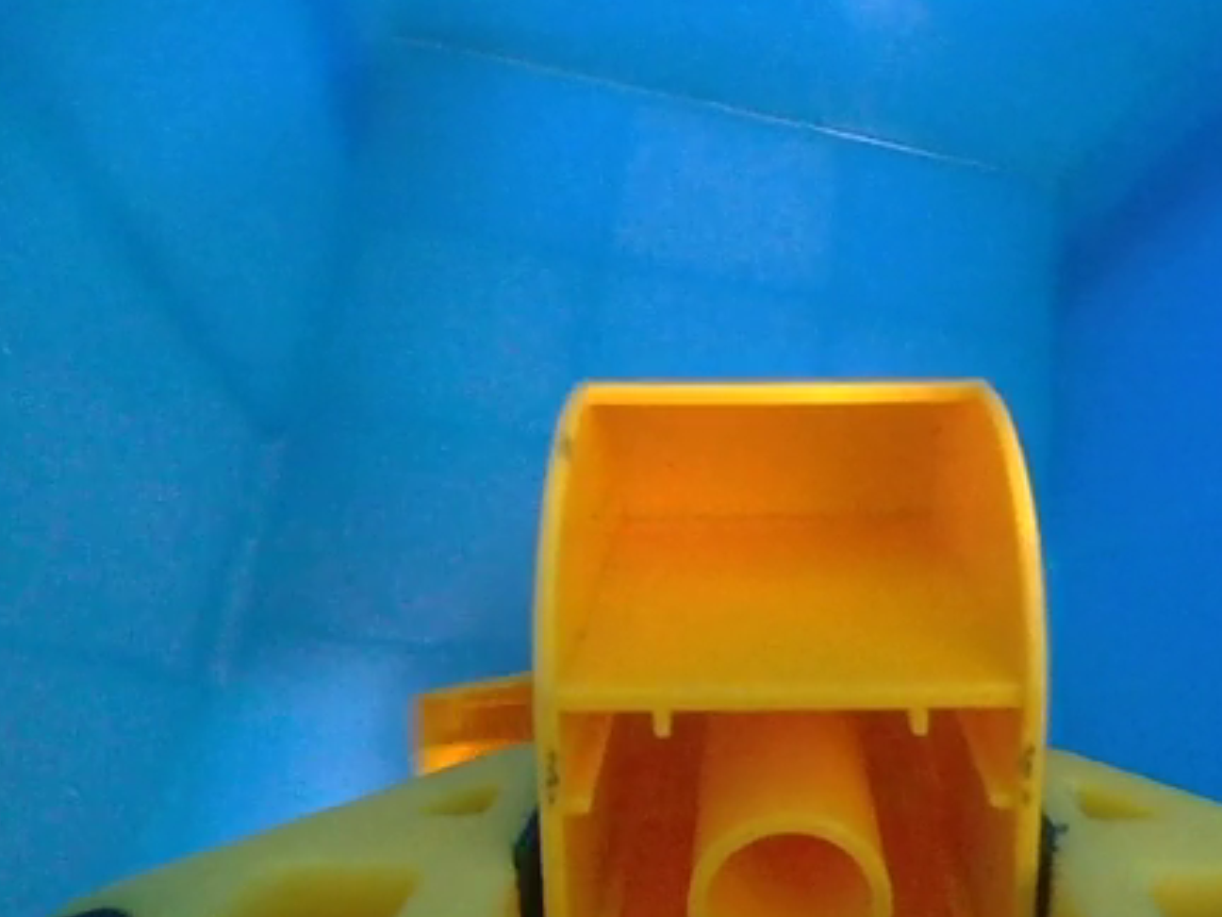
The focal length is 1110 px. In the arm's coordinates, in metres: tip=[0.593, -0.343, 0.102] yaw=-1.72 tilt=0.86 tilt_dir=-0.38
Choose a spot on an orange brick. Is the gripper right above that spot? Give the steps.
Orange brick: pixel (782, 655)
Going straight down, the gripper lands at: (784, 802)
Error right in the image ≈ -0.006 m
Error up in the image ≈ 0.009 m
Image right, in the arm's axes = (cos(yaw), sin(yaw)) = (cos(-1.72), sin(-1.72)) = (-0.149, -0.989)
Image up, in the arm's axes = (-sin(yaw), cos(yaw)) = (0.989, -0.149)
Move = error right × image right + error up × image up = -0.006 × (-0.149, -0.989) + 0.009 × (0.989, -0.149) = (0.010, 0.005) m
New position = tip + move = (0.593, -0.343) + (0.010, 0.005) = (0.603, -0.338) m
Distance to move = √(0.010² + 0.005²) = 0.011 m
Lined up (within 0.02 m)? 0.011 < 0.02, so yes
